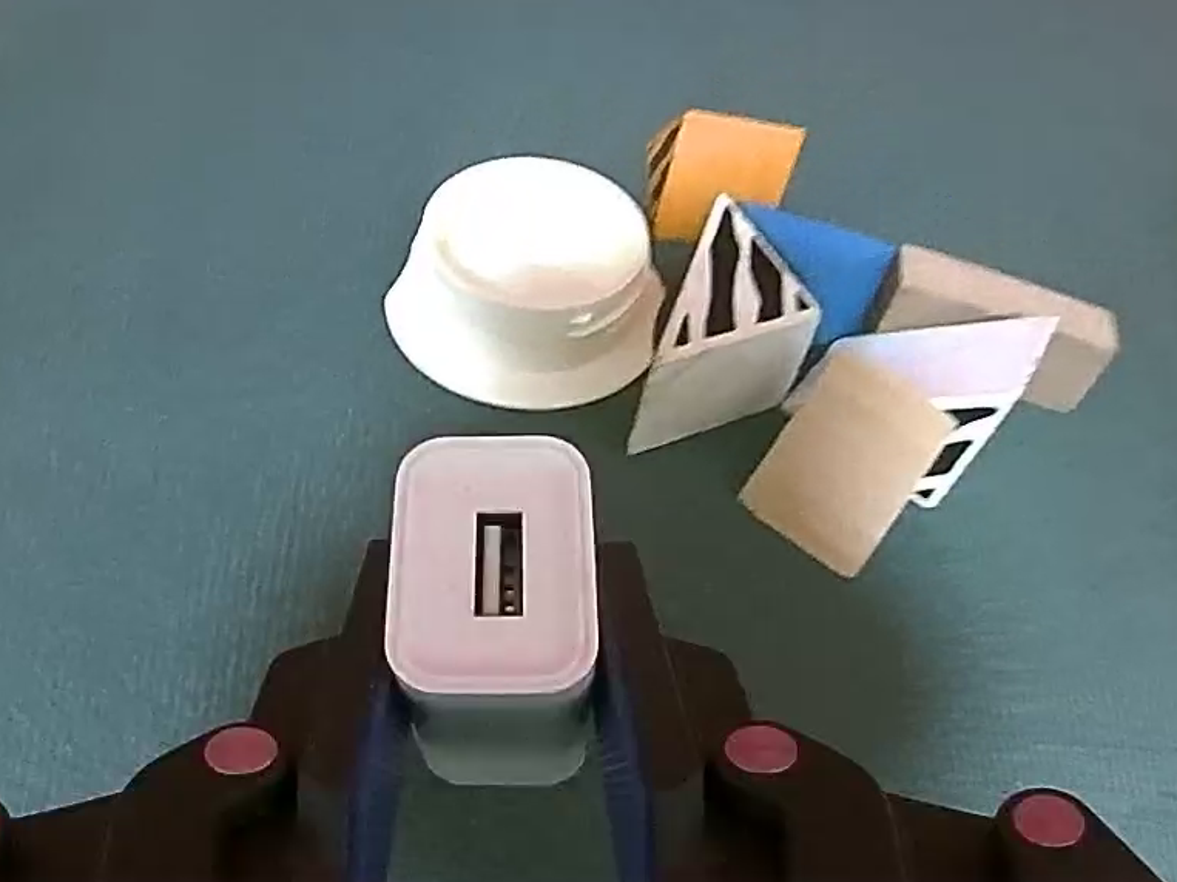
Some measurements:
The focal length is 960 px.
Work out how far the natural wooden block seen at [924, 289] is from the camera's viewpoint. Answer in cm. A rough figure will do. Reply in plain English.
Judging by eye, the natural wooden block seen at [924, 289] is 20 centimeters from the camera.
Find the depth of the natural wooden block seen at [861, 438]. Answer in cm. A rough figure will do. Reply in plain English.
From where the picture was taken, the natural wooden block seen at [861, 438] is about 18 centimeters away.
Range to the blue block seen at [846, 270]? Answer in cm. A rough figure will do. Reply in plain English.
The camera's distance to the blue block seen at [846, 270] comes out to 20 centimeters.
